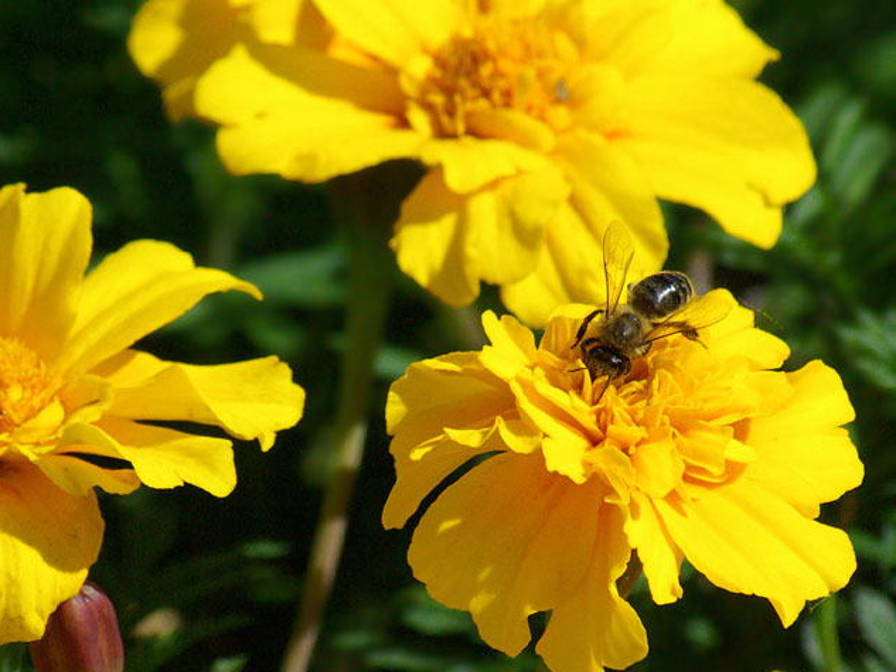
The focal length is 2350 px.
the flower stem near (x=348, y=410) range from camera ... 0.218 m
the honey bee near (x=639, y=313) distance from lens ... 0.185 m
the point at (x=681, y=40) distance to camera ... 0.216 m
